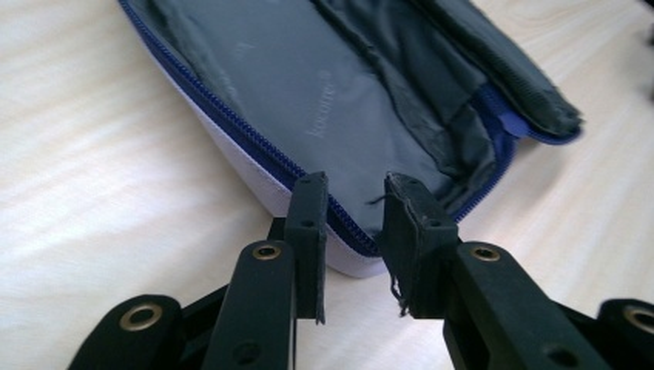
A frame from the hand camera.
### delta depth the spot at pixel (x=332, y=165) vs the spot at pixel (x=461, y=270)?
approx. 9.6 centimeters

### delta depth the spot at pixel (x=503, y=184) vs the spot at pixel (x=60, y=70)?
approx. 4.2 centimeters

### delta depth the spot at pixel (x=546, y=20) vs the spot at pixel (x=600, y=136)?
approx. 5.8 centimeters

### Please report the distance between the lens and the pouch seen at (x=323, y=93).
approx. 18.3 centimeters

### what depth is the spot at pixel (x=383, y=36) at
approx. 20.8 centimeters

### Distance of the pouch seen at (x=323, y=93) relative to the spot at pixel (x=600, y=136)?
approx. 21.1 centimeters

